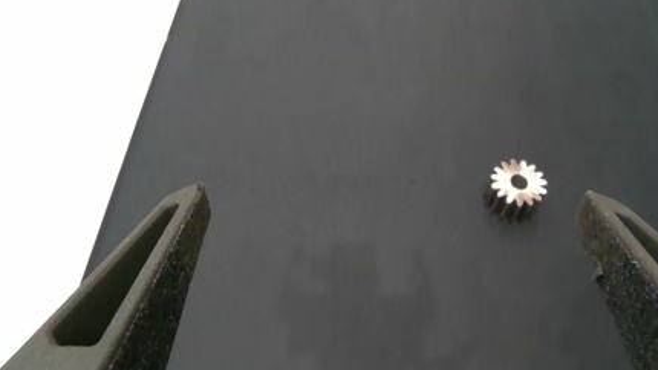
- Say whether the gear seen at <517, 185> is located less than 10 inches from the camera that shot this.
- No.
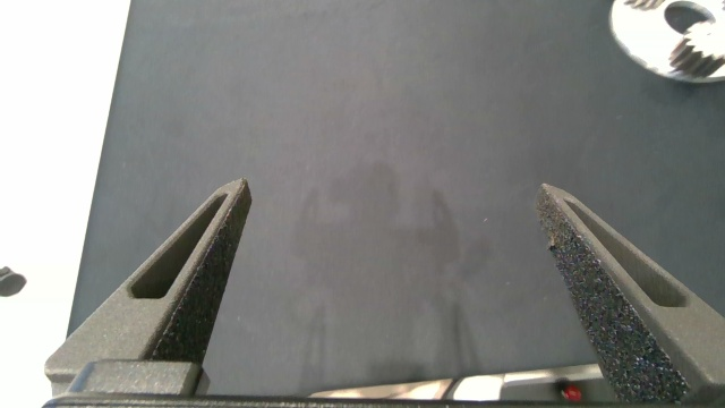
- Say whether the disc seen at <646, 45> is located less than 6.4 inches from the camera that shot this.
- No.
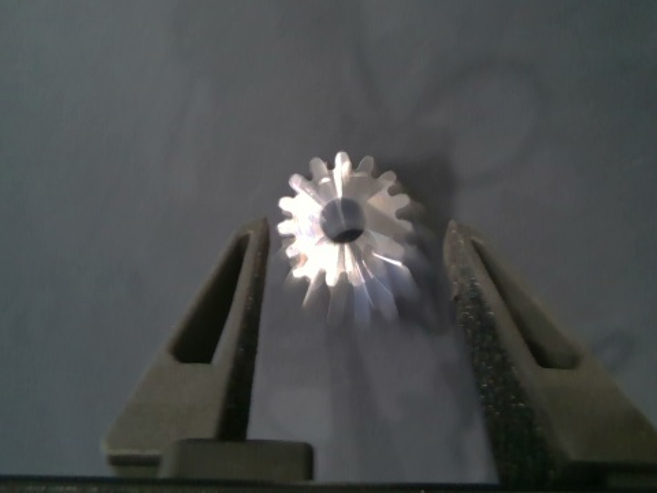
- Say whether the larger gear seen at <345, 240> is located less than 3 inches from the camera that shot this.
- No.
